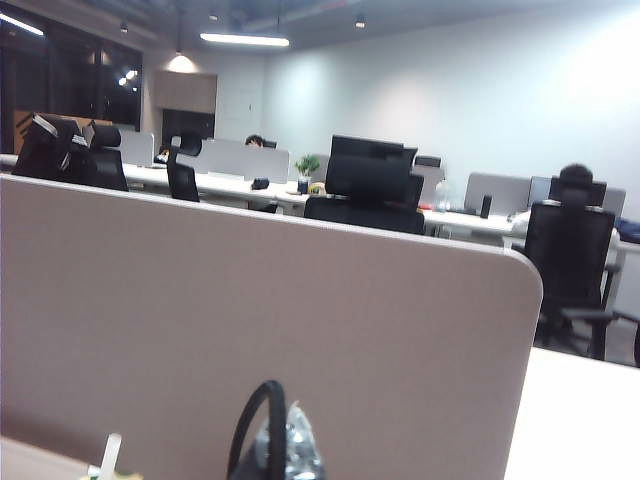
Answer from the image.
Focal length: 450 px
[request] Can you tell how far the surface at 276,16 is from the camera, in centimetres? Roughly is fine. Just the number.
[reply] 643
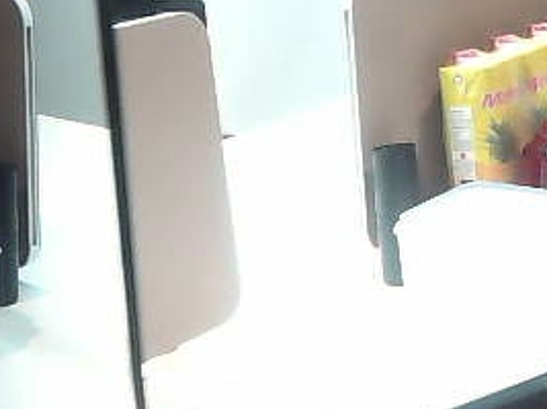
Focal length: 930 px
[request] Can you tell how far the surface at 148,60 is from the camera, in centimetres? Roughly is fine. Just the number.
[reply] 88
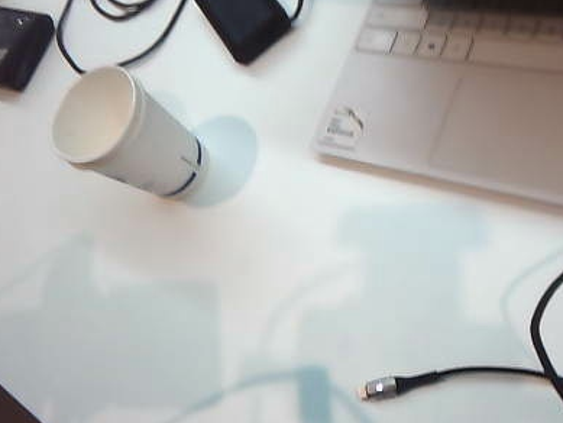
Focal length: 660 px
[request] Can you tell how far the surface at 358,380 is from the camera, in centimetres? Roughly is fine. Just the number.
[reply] 39
